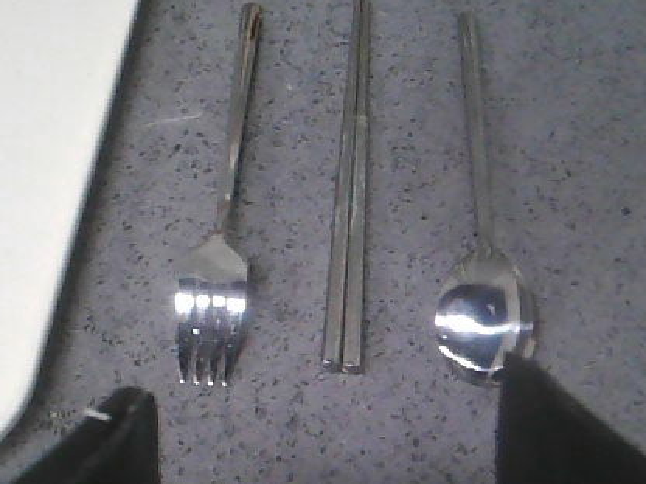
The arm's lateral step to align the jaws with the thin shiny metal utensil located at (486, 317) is 6 centimetres to the right.
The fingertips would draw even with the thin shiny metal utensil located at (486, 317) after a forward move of 15 centimetres.
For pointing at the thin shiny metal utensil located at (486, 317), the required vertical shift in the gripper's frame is down.
